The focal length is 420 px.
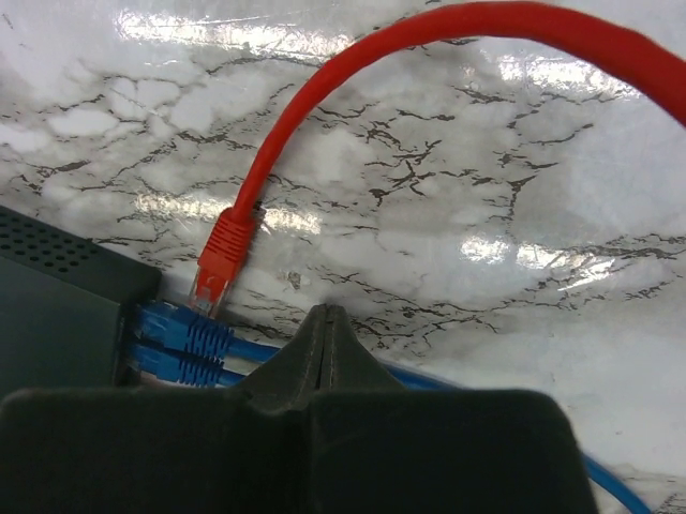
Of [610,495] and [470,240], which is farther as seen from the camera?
[610,495]

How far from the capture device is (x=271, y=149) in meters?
0.125

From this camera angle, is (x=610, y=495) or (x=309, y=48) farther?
(x=610, y=495)

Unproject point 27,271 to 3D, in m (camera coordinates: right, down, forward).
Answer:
(-0.102, 0.004, 0.133)

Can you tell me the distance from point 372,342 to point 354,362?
0.209 feet

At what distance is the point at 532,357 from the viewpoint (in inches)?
5.83

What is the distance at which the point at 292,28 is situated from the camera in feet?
0.382

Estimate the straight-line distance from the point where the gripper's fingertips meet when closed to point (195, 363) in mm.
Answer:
51

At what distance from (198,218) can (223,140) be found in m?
0.029

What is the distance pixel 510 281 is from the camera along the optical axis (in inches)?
5.43

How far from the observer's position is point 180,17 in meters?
0.119

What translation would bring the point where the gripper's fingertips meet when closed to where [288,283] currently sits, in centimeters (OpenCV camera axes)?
(-1.4, -1.1, 0.0)

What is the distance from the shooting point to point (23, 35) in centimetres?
12.7

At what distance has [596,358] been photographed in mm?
145

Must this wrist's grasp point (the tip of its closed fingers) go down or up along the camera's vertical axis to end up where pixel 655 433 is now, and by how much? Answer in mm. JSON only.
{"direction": "down", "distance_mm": 45}

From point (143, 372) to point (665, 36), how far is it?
20.3 centimetres

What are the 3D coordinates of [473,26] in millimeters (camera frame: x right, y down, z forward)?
(31, -57, 102)

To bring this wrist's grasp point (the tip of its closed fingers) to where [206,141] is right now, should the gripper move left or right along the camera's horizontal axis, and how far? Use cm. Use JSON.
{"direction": "left", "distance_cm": 3.8}

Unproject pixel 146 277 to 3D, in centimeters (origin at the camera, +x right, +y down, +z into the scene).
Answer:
(-7.1, 0.7, 14.8)

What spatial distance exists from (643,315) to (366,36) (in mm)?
123

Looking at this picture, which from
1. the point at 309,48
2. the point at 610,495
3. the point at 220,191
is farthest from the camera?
the point at 610,495

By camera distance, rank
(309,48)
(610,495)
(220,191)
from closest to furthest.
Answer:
1. (309,48)
2. (220,191)
3. (610,495)

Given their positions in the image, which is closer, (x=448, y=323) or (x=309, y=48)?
(x=309, y=48)

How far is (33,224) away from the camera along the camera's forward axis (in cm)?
15.0

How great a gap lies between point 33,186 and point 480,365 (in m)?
0.173

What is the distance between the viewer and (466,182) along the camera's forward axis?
0.417ft
